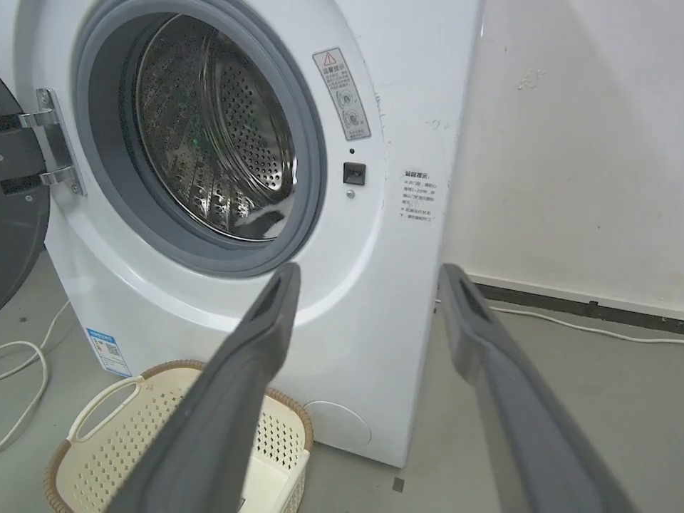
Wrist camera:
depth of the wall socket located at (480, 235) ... not in this picture
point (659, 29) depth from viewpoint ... 58 centimeters
